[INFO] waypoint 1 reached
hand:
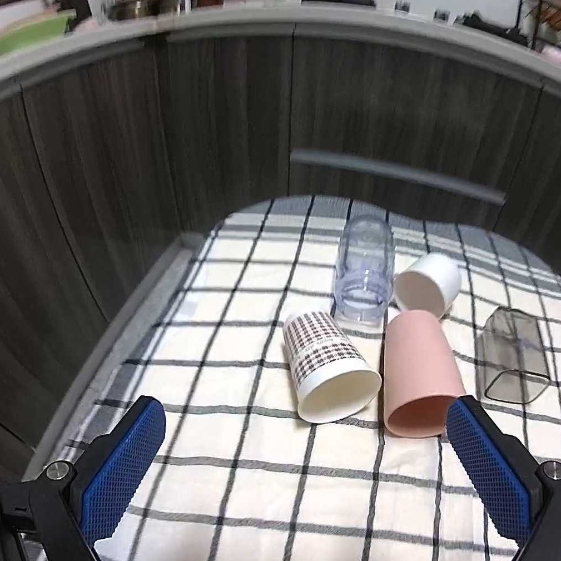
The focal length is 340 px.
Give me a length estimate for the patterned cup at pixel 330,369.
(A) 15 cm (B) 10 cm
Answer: (B)
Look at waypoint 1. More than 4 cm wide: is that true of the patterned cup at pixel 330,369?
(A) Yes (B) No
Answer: (A)
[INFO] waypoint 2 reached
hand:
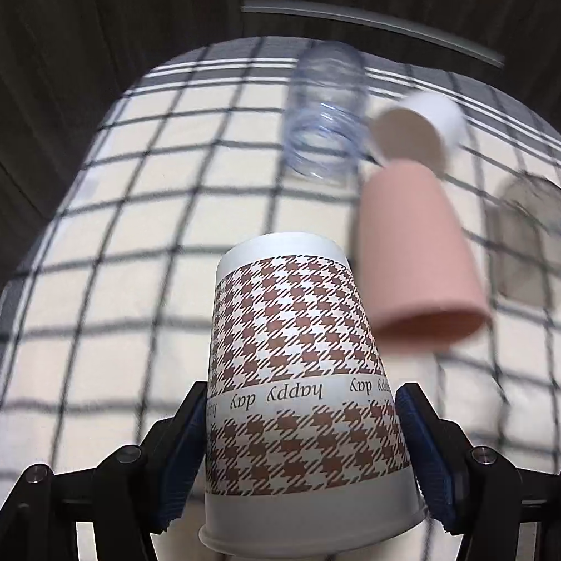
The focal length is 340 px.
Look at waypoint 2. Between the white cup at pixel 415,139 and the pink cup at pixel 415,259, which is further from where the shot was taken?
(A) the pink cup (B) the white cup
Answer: (B)
